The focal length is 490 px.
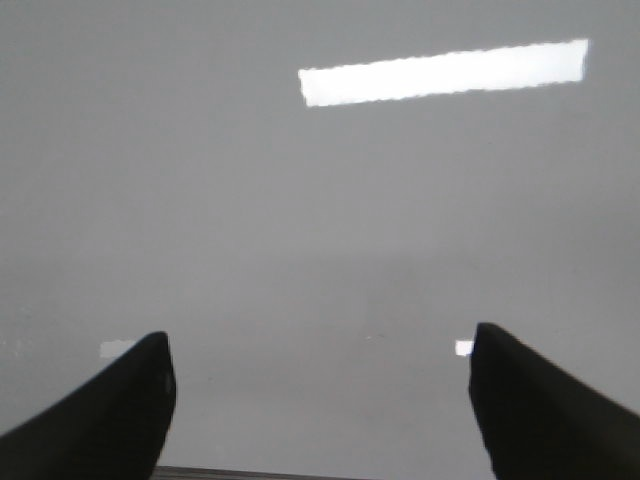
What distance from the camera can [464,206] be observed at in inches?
12.23

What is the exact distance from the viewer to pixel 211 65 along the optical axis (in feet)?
1.12

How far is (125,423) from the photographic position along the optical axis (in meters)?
0.09

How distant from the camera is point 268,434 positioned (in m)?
0.32

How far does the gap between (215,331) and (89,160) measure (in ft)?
0.50

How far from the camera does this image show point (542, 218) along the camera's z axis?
0.30 metres

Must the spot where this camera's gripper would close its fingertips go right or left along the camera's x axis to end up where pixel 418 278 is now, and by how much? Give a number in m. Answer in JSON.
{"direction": "right", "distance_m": 0.059}

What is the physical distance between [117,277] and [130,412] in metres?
0.27

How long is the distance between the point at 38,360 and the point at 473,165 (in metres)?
0.33

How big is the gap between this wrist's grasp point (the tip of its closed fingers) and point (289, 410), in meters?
0.22

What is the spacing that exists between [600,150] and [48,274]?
377 millimetres

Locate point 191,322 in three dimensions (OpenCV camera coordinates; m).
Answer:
(-0.089, 0.062, 0.329)

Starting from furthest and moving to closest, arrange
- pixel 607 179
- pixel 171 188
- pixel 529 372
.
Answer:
1. pixel 171 188
2. pixel 607 179
3. pixel 529 372

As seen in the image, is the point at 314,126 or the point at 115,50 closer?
the point at 314,126

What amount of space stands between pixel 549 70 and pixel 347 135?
13.2 centimetres

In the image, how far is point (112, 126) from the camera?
0.35m

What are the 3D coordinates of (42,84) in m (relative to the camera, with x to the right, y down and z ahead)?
(-0.205, -0.106, 0.360)

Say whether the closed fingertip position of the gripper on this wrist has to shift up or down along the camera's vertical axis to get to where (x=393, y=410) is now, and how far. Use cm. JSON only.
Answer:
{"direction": "down", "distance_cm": 8.1}

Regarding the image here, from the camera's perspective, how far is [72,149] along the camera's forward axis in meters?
0.35

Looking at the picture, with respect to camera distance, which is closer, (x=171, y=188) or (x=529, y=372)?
(x=529, y=372)

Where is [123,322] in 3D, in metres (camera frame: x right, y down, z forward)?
(-0.137, 0.064, 0.337)

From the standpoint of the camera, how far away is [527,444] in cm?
8.9

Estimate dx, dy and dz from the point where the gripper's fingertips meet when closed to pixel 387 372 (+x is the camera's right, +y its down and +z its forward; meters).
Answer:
(0.039, 0.058, 0.191)

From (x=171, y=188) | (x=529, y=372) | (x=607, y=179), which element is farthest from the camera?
(x=171, y=188)

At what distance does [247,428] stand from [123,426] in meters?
0.25

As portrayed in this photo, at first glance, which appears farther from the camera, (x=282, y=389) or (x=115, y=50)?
(x=115, y=50)

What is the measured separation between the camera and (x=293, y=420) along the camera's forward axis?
1.031ft
